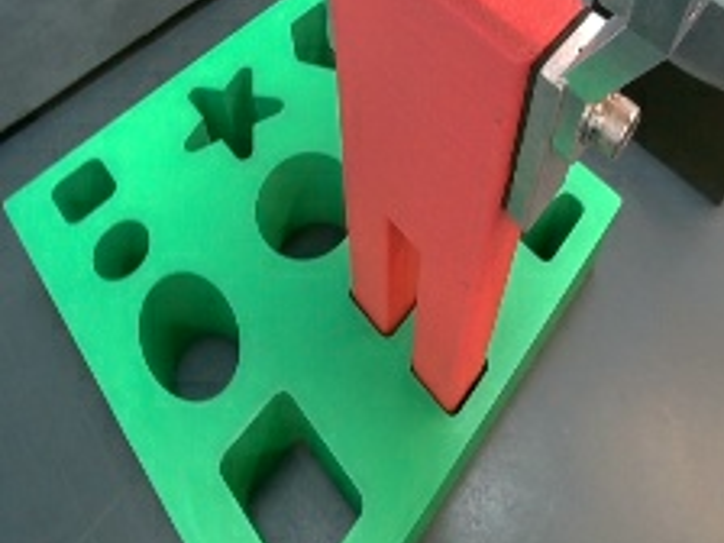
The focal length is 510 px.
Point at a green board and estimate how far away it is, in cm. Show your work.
Location: (182, 224)
Opposite edges: (74, 153), (476, 441)
Apparent span = sqrt((476 - 74)**2 + (441 - 153)**2) = 495 px
Physical span ~ 23.3 cm
Depth = focal length * physical span / apparent span = 510 * 23.3 / 495 = 24.0 cm
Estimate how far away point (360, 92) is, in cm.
15.2
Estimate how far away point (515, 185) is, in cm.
12.7
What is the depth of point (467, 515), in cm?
23.8
